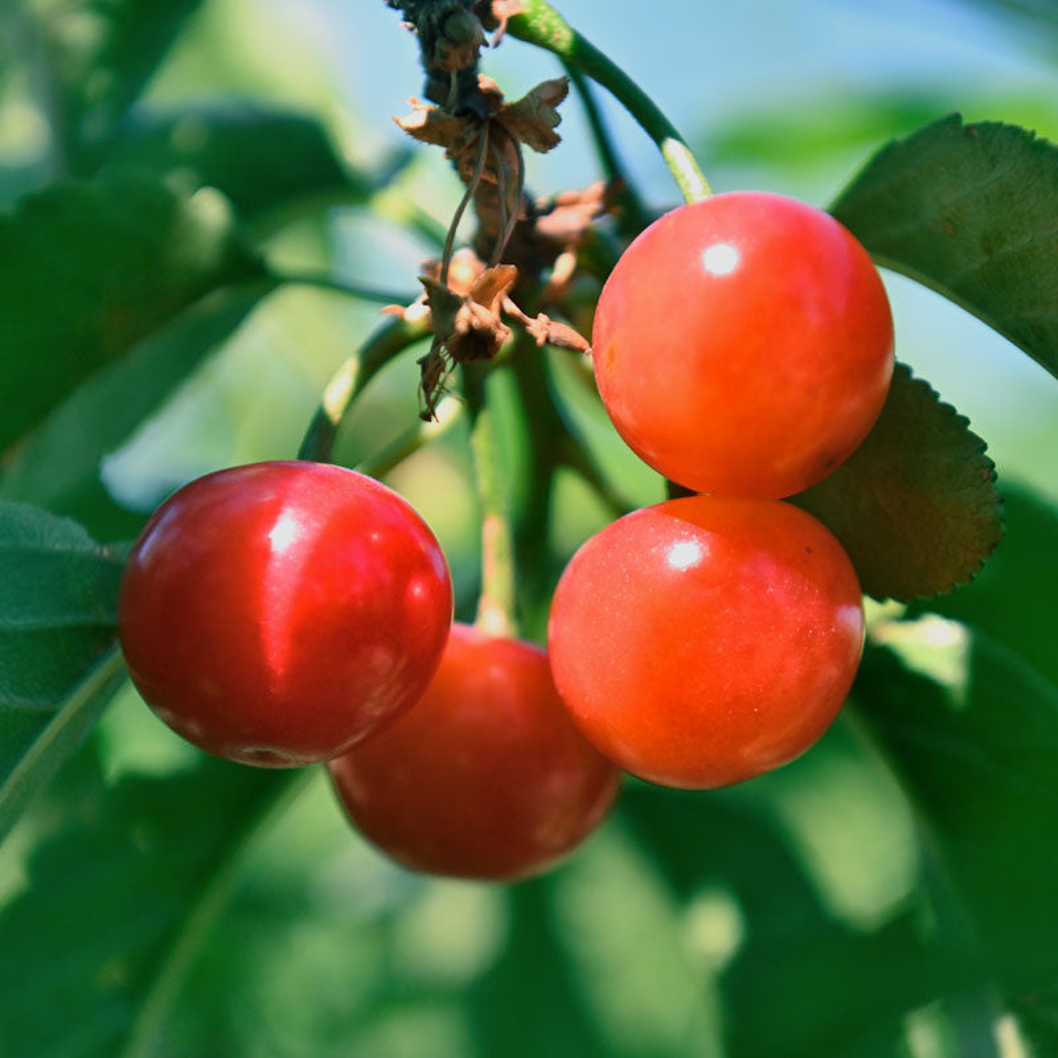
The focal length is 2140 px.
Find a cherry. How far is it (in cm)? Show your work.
Location: (283, 610)
Edge pixels: (122, 642), (450, 578)
Size in pixels = √((450 - 122)² + (642 - 578)²) = 334 px
Physical size ≈ 2.0 cm
Distance from the camera = focal length × physical size / size in pixels = 2140 × 2.0 / 334 = 12.8 cm
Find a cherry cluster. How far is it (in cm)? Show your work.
Location: (627, 611)
Edge pixels: (220, 754), (892, 368)
Size in pixels = √((892 - 220)² + (754 - 368)²) = 775 px
Physical size ≈ 4.8 cm
Distance from the camera = focal length × physical size / size in pixels = 2140 × 4.8 / 775 = 13.3 cm
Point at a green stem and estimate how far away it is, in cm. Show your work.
Location: (489, 512)
Edge pixels: (476, 364), (503, 634)
Size in pixels = √((503 - 476)² + (634 - 364)²) = 271 px
Physical size ≈ 2.0 cm
Distance from the camera = focal length × physical size / size in pixels = 2140 × 2.0 / 271 = 15.8 cm
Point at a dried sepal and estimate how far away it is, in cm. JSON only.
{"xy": [536, 115], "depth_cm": 13.5}
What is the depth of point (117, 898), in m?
0.189
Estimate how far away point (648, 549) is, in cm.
13.3
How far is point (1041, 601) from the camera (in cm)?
17.4
